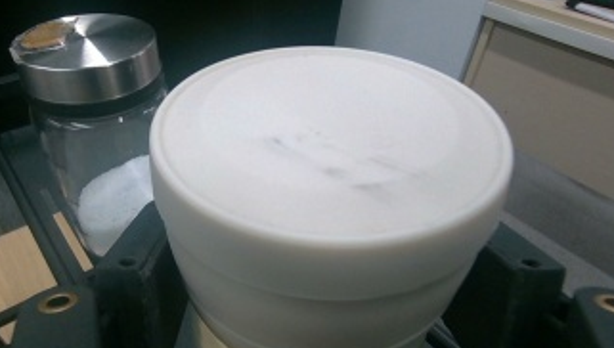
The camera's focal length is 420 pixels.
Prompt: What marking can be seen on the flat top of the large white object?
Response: It has faint greyish smudges near the middle.

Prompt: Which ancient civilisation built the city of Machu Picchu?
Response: Machu Picchu was built by the Inca.

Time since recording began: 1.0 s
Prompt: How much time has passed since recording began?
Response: 1.0 s

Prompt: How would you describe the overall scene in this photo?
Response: A round white object with a flat top fills the middle of the view, between dark gripper parts. Behind it on the left is a clear container with a metallic lid and some white material inside. Pale furniture-like surfaces and a dark area make up the background.

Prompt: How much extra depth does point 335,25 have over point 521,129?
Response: approx. 27.0 cm

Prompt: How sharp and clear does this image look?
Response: The image is somewhat soft and grainy, though the main shapes are easy to make out.

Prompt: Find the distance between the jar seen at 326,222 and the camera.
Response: approx. 5.3 cm

